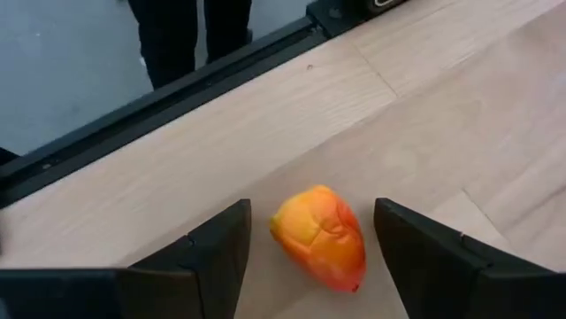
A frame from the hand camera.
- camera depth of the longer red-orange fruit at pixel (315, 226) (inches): 3
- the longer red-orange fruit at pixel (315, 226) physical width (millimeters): 22
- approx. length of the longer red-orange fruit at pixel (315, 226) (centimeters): 3
